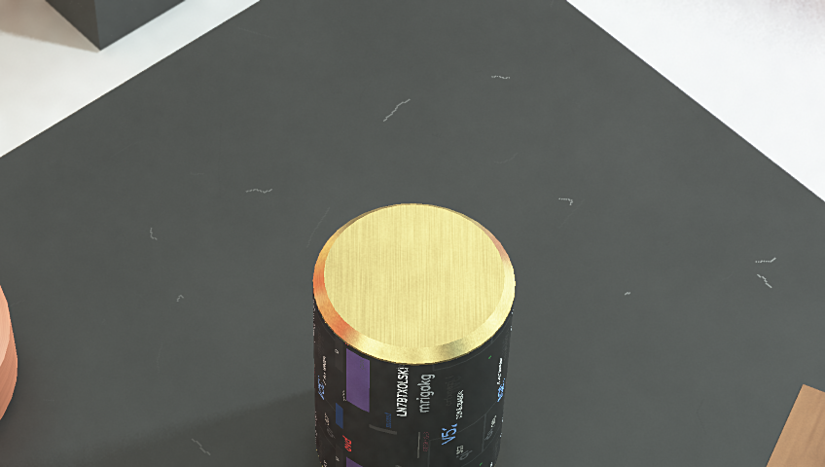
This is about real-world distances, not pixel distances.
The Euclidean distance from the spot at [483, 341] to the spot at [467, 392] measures 2.7 centimeters.
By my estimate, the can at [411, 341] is 82.3 centimeters from the camera.
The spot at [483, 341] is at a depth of 82.8 centimeters.
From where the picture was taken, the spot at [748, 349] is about 96.1 centimeters away.
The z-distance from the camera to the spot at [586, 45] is 106.8 centimeters.
